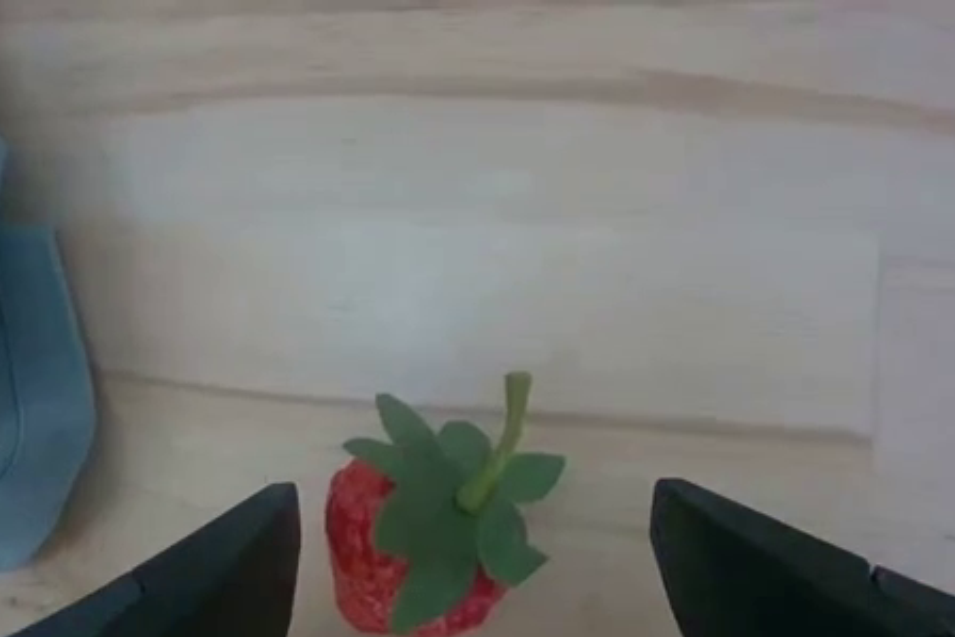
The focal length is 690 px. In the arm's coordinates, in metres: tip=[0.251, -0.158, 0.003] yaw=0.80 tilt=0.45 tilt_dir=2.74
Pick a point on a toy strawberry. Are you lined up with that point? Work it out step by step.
Toy strawberry: pixel (431, 535)
Where the gripper would land: (478, 506)
Offset right in the picture ≈ -0.006 m
Offset up in the picture ≈ -0.003 m
Picture right, in the arm's axes = (cos(yaw), sin(yaw)) = (cos(0.80), sin(0.80)) = (0.697, 0.717)
Picture up, in the arm's axes = (-sin(yaw), cos(yaw)) = (-0.717, 0.697)
Move = offset right × picture right + offset up × picture up = -0.006 × (0.697, 0.717) + (-0.003) × (-0.717, 0.697) = (-0.002, -0.006) m
Target = tip + move = (0.251, -0.158) + (-0.002, -0.006) = (0.249, -0.164) m
Distance to move = √((-0.002)² + (-0.006)²) = 0.006 m
Lined up (within 0.02 m)? 0.006 < 0.02, so yes
